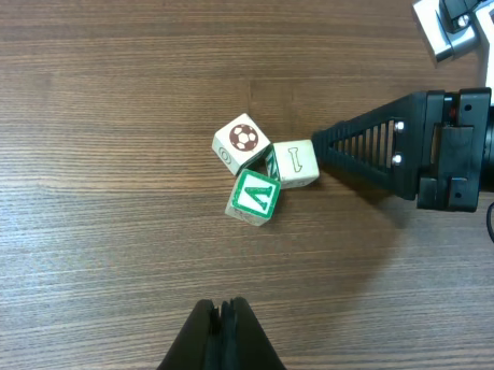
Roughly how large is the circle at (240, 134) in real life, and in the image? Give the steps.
Physical size: about 2.1 cm
Edge pixels: (233, 127), (254, 148)
Size in the image = sqrt((254 - 233)^2 + (148 - 127)^2) = 30 px
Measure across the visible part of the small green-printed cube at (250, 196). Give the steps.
Physical size: about 3.1 cm
Edge pixels: (233, 190), (275, 206)
Size in the image = sqrt((275 - 233)^2 + (206 - 190)^2) = 45 px
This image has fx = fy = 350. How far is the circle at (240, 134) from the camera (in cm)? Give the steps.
Depth = focal length * physical size / size in the image = 350 * 2.1 / 30 = 24.5 cm
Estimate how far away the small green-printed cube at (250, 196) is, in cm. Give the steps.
Depth = focal length * physical size / size in the image = 350 * 3.1 / 45 = 24.1 cm
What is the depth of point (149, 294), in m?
0.25
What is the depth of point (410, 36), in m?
0.34
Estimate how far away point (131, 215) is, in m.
0.26
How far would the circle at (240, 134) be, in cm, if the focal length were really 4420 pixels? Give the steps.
Depth = focal length * physical size / size in the image = 4420 * 2.1 / 30 = 309.4 cm
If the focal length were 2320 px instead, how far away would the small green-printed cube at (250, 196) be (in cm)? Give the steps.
Depth = focal length * physical size / size in the image = 2320 * 3.1 / 45 = 159.8 cm
